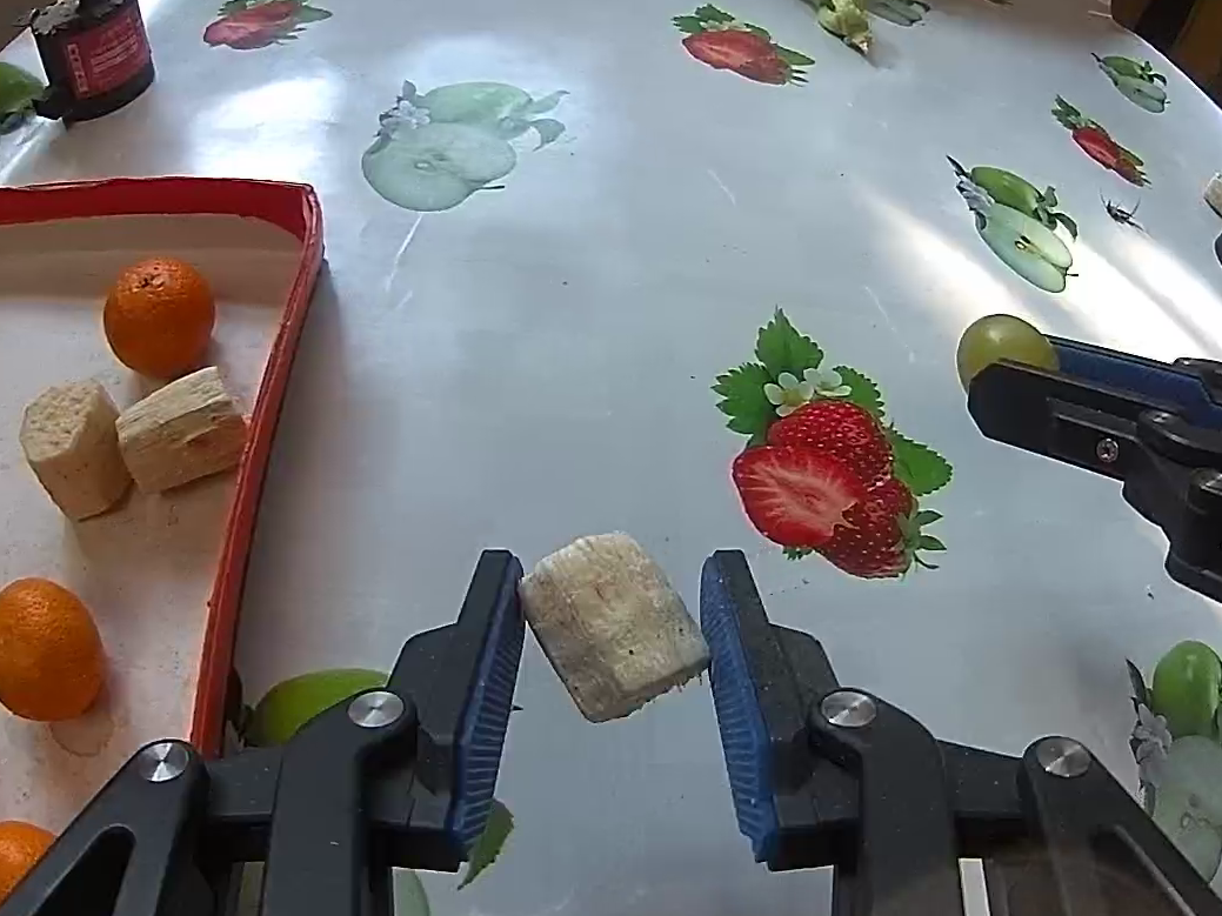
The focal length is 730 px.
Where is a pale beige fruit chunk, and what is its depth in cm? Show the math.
Pixel: (614, 626)
Endpoints: (549, 659), (673, 586)
Apparent span = √((673 − 549)² + (659 − 586)²) = 144 px
Physical span ≈ 2.2 cm
Depth = focal length × physical span / apparent span = 730 × 2.2 / 144 = 11.2 cm
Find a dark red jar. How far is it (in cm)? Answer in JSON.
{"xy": [97, 49], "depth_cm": 25.2}
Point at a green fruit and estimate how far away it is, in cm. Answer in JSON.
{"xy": [1006, 343], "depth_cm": 15.6}
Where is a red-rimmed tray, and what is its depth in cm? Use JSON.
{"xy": [271, 367], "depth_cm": 17.2}
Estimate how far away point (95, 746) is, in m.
0.130
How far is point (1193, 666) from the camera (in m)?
0.181
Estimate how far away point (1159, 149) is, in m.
0.416
